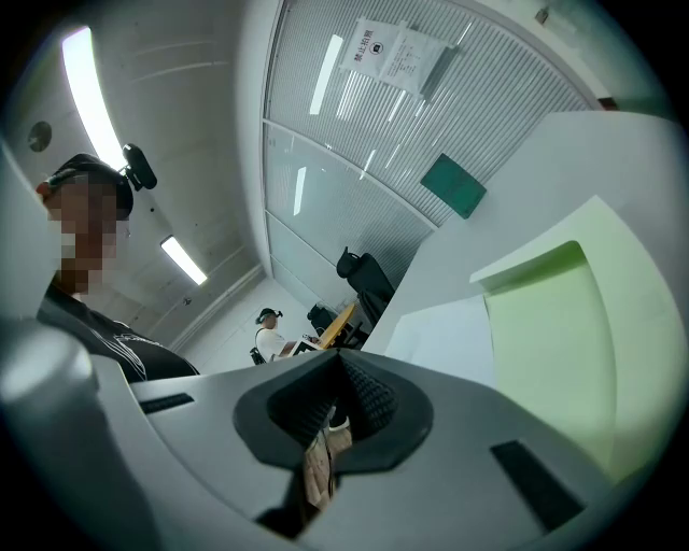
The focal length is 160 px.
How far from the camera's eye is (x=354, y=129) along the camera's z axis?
817 millimetres

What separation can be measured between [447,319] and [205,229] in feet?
12.562

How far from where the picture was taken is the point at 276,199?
5.809 feet

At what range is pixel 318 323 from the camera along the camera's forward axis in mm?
3284

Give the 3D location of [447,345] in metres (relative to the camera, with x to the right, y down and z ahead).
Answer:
(0.202, 0.144, 0.269)

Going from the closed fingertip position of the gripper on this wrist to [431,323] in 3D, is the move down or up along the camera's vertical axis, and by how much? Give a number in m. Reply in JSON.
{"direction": "down", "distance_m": 0.076}

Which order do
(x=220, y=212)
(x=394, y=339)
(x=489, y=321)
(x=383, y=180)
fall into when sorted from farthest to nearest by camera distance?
(x=220, y=212) → (x=383, y=180) → (x=394, y=339) → (x=489, y=321)

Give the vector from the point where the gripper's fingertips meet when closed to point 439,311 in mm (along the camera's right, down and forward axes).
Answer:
(252, 48, 264)

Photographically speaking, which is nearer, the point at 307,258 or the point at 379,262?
the point at 379,262

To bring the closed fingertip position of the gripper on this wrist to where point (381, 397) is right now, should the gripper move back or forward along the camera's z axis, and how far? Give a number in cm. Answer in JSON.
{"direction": "back", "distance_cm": 4.1}

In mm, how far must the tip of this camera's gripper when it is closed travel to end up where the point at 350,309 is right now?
1855

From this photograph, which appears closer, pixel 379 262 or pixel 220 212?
pixel 379 262

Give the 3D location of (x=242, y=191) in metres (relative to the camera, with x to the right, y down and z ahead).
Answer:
(-1.498, -1.209, 2.066)

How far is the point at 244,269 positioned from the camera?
3895mm

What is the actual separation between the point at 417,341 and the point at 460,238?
0.442 metres

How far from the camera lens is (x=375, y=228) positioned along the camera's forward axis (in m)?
1.253

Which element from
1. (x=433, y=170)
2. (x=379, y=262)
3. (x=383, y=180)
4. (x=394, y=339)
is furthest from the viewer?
(x=379, y=262)

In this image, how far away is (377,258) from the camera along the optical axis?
1.455m

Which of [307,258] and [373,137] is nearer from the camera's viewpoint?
[373,137]

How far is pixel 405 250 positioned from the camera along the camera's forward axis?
121.4 centimetres

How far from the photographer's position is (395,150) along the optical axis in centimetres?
78.2

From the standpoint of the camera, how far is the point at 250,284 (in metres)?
3.783

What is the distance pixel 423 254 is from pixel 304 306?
11.601 ft

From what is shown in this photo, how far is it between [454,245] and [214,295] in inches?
185.04

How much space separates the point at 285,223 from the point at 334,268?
2.813ft

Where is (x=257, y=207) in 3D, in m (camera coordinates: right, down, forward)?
(-1.219, -0.927, 2.091)

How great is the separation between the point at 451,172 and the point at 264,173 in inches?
71.87
